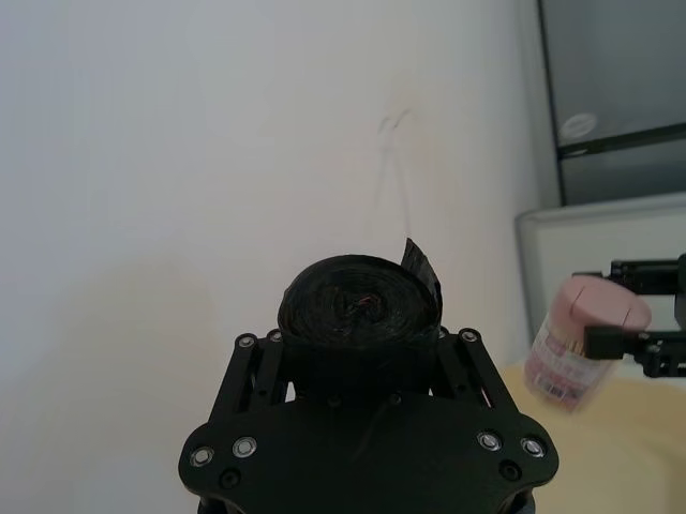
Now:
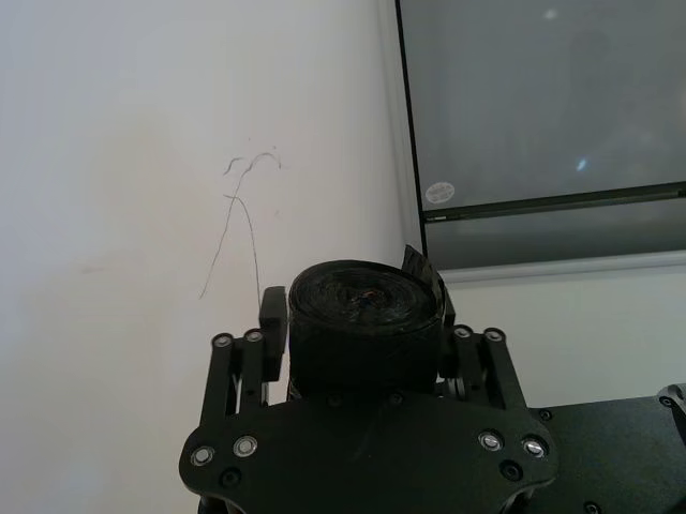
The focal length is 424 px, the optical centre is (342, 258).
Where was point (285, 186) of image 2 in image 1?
[423, 141]
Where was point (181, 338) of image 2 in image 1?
hidden
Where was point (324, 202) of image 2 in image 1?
[457, 151]
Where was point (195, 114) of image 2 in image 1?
[354, 95]
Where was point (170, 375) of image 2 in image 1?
hidden
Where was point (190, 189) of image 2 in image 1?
[354, 153]
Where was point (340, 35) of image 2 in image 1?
out of view
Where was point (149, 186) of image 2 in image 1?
[329, 156]
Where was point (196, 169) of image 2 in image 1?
[358, 138]
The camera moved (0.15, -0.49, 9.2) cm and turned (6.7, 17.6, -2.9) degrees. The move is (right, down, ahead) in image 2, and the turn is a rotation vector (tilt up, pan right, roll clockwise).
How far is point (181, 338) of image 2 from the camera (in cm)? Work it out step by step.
Match in image 1: hidden, so can't triangulate
Estimated depth ≈ 29.5 cm
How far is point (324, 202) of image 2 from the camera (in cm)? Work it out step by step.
Match in image 1: (457, 151)
Lens distortion: small
With the camera's turn undone = (457, 151) rotated by (-6.7, -17.6, 2.9) degrees = (327, 208)
Disparity in y = 208 − 202 = 6 px, too small to triangulate
Estimated depth ≈ 52.8 cm
